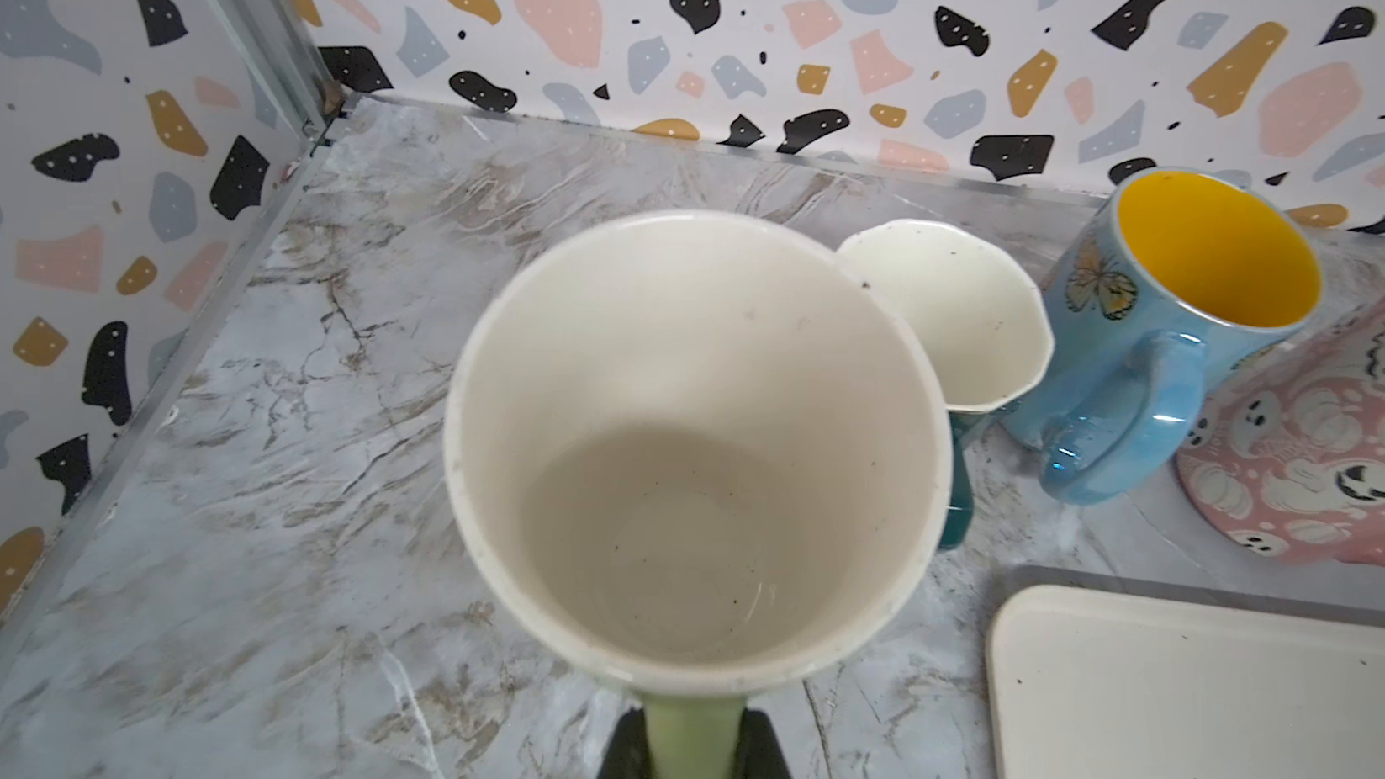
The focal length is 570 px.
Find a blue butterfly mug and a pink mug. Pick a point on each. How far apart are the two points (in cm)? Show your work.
Blue butterfly mug: at (1142, 280), depth ≈ 21.7 cm
Pink mug: at (1361, 448), depth ≈ 22.8 cm
Difference across the image ≈ 11.3 cm
Depth difference = 22.8 - 21.7 = 1.1 cm
Distance = √(difference across the image² + depth difference²) = √(11.3² + 1.1²) = 11.4 cm
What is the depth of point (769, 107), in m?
0.41
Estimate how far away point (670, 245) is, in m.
0.11
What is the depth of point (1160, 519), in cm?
29.9
